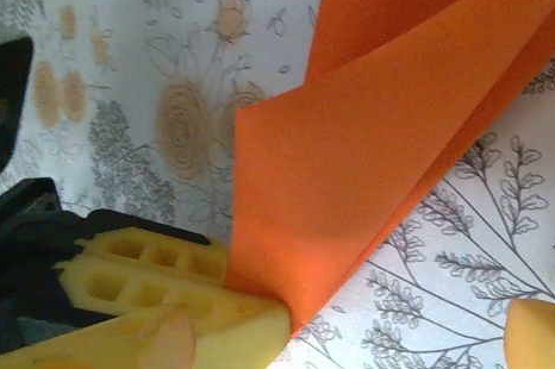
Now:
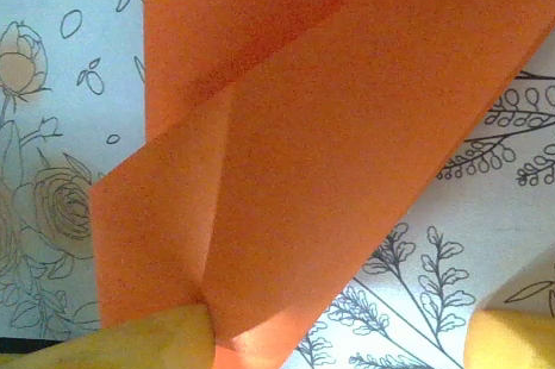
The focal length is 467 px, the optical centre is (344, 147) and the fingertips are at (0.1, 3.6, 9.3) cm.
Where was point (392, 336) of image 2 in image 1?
[474, 236]
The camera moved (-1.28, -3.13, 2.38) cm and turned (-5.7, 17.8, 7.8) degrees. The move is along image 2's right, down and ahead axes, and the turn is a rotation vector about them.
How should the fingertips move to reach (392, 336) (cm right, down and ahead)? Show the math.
In image 1: (474, 236)
Lens distortion: small
With the camera's turn undone = (474, 236) rotated by (5.7, -17.8, -7.8) degrees = (333, 178)
Disparity in y = 178 - 336 = -158 px
Pixels from centre = 178 - 147 = 31 px
Depth = (focal length * move down - pixels from centre * move ahead) / disparity = (467 * (-3.13) - 31 * 2.38) / (-158) = (-1461.71 - 73.78) / (-158) = -1535.49 / (-158) = 9.7 cm
Right of the camera = (x - centre x) * depth / focal length = (392 - 344) * 9.7 / 467 = 1.0 cm
Down from the camera = (y - centre y) * depth / focal length = (336 - 147) * 9.7 / 467 = 3.9 cm
Offset = (right, down, depth) - fingertips = (1.0, 3.9, 9.7) - (0.1, 3.6, 9.3) = (0.9, 0.3, 0.4) cm
Between the fingers? yes
